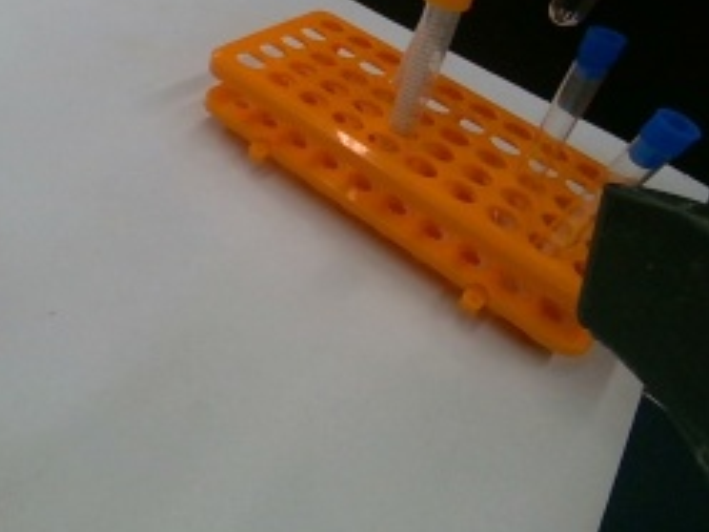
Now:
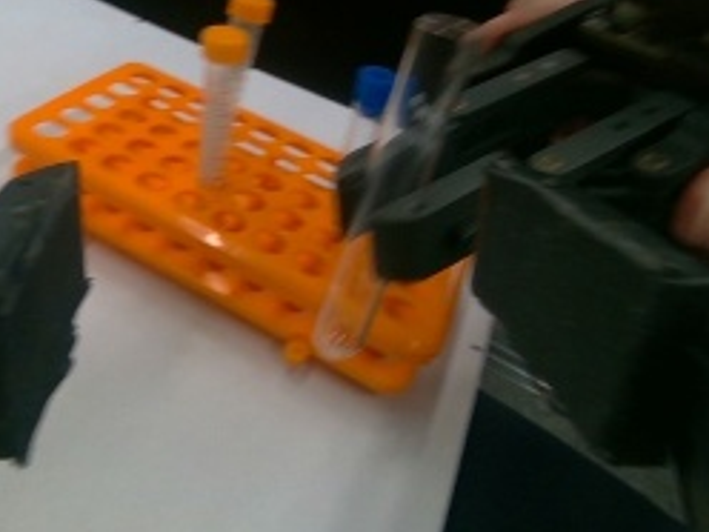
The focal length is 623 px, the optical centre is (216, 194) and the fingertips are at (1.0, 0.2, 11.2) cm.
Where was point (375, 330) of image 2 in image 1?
[560, 289]
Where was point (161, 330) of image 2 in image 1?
[338, 261]
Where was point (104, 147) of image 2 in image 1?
[300, 83]
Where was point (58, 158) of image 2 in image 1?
[257, 88]
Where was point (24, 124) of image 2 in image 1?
[225, 53]
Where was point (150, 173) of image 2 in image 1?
[343, 112]
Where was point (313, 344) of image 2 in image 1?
[489, 295]
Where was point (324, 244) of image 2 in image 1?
[511, 200]
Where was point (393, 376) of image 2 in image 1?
[569, 339]
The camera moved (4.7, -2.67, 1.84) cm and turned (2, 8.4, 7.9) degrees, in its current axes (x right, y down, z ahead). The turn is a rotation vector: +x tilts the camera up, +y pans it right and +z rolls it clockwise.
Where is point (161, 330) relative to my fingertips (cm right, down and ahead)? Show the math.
Same point in image 1: (338, 261)
Lens distortion: small
With the camera's turn undone = (338, 261) rotated by (-2, -8.4, -7.9) degrees = (255, 271)
Shift in x = 255 - 161 = 94 px
Pixels from centre = 255 - 216 = 39 px
Depth = (focal length * move right - pixels from centre * move ahead) / shift = (623 * 4.7 - 39 * 1.84) / 94 = (2928.1 - 71.76) / 94 = 2856.34 / 94 = 30.4 cm
Right of the camera = (x - centre x) * depth / focal length = (161 - 216) * 30.4 / 623 = -2.7 cm
Down from the camera = (y - centre y) * depth / focal length = (330 - 194) * 30.4 / 623 = 6.6 cm
From the fingertips = (right, down, depth) - fingertips = (-2.7, 6.6, 30.4) - (1.0, 0.2, 11.2) = (-3.7, 6.4, 19.2) cm
Between the fingers? no
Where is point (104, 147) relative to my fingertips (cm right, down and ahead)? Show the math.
Same point in image 1: (300, 83)
Lens distortion: small
With the camera's turn undone = (300, 83) rotated by (-2, -8.4, -7.9) degrees = (194, 102)
Shift in x = 194 - 104 = 90 px
Pixels from centre = 194 - 216 = -22 px
Depth = (focal length * move right - pixels from centre * move ahead) / shift = (623 * 4.7 - (-22) * 1.84) / 90 = (2928.1 - (-40.48)) / 90 = 2968.58 / 90 = 33.0 cm
Right of the camera = (x - centre x) * depth / focal length = (104 - 216) * 33.0 / 623 = -5.9 cm
Down from the camera = (y - centre y) * depth / focal length = (147 - 194) * 33.0 / 623 = -2.5 cm
From the fingertips = (right, down, depth) - fingertips = (-5.9, -2.5, 33.0) - (1.0, 0.2, 11.2) = (-6.9, -2.7, 21.8) cm
Between the fingers? no
